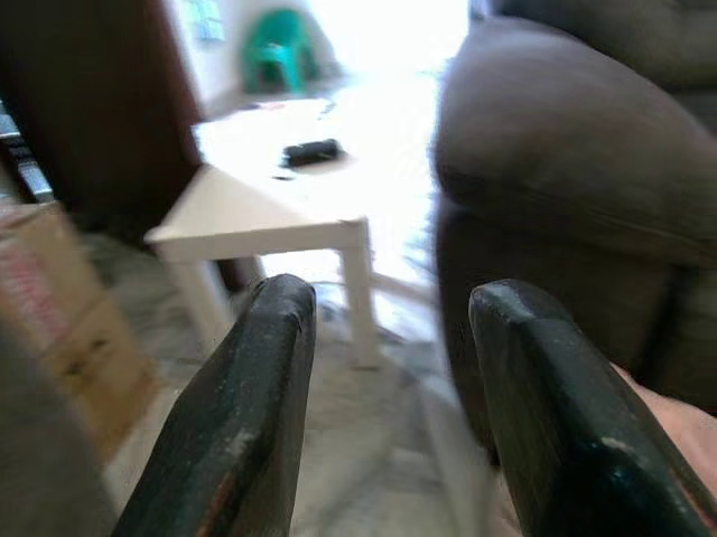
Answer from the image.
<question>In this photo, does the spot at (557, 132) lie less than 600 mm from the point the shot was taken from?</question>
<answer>yes</answer>
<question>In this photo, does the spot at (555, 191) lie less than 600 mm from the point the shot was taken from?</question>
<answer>yes</answer>
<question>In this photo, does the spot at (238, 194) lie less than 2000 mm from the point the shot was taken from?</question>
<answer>yes</answer>
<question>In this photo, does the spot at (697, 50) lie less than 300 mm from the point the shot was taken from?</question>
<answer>no</answer>
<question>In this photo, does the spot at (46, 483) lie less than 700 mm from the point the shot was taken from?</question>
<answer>yes</answer>
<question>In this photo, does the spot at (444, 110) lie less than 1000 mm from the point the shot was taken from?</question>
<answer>yes</answer>
